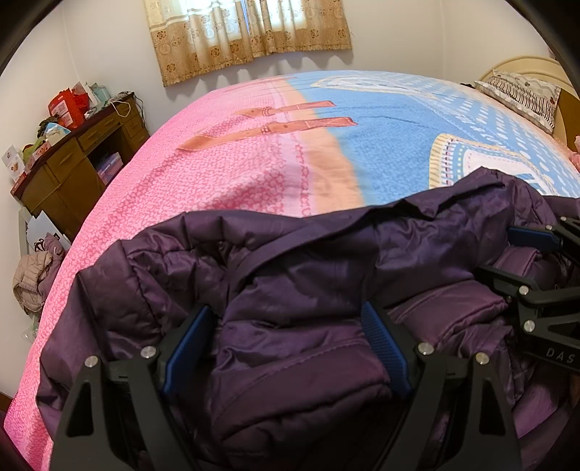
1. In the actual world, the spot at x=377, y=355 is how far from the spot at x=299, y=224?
Approximately 73 millimeters.
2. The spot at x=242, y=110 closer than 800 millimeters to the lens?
yes
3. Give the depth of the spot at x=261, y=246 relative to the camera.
109 millimeters or so.
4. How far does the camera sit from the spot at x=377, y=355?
About 80 millimeters.
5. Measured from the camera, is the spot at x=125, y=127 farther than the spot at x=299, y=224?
yes
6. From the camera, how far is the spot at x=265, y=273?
Estimated at 105 millimeters.
